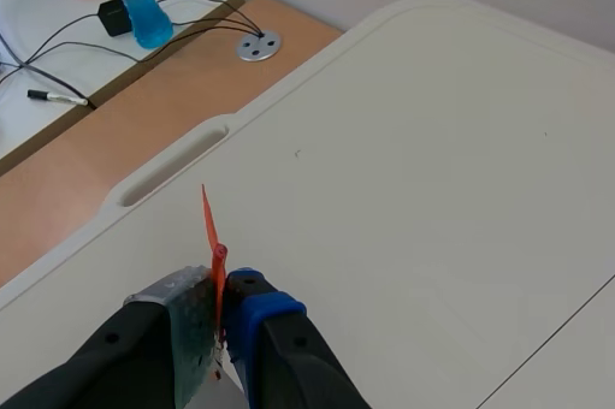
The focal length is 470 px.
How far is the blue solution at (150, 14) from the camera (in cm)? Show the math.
True span ~ 5.7 cm
Opposite edges: (133, 24), (162, 9)
Span in the image = sqrt((162 - 133)**2 + (24 - 9)**2) = 33 px
Depth = focal length * true span / span in the image = 470 * 5.7 / 33 = 81.2 cm
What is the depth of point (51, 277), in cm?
33.8
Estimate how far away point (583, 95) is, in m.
0.31
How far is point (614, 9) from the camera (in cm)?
42.7
